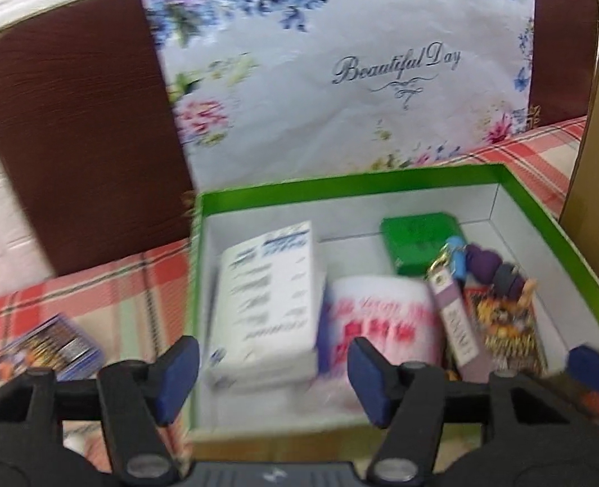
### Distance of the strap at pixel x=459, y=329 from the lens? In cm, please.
The strap at pixel x=459, y=329 sits about 26 centimetres away.

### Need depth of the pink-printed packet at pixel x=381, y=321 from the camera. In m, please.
The depth is 0.26 metres.

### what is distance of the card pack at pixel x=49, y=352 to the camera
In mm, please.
Around 262 millimetres.

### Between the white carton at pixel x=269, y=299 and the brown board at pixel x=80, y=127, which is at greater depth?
The brown board.

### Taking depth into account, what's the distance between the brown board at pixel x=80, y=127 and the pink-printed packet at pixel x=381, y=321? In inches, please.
My estimate is 11 inches.

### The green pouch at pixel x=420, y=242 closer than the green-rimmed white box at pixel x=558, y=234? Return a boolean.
False

